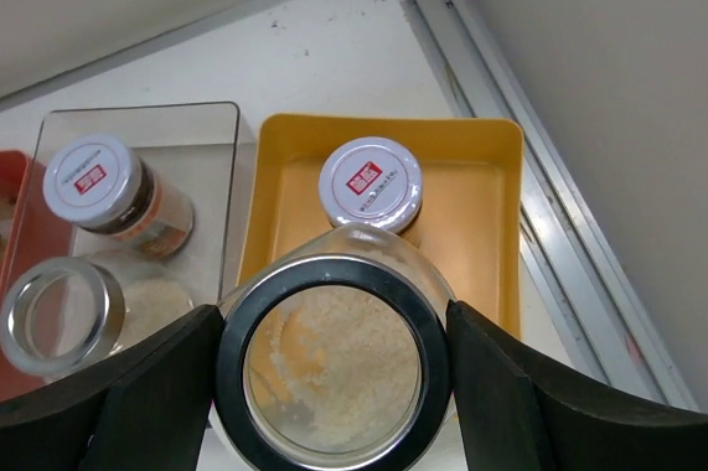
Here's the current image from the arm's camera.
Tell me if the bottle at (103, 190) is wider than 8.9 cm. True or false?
False
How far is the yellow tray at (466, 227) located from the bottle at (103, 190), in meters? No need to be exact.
Around 0.25 m.
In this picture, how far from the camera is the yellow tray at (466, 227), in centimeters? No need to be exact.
The camera is 36 cm from the yellow tray at (466, 227).
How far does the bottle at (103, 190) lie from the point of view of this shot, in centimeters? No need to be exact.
30 cm, roughly.
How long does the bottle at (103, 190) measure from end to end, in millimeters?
Probably 107 mm.
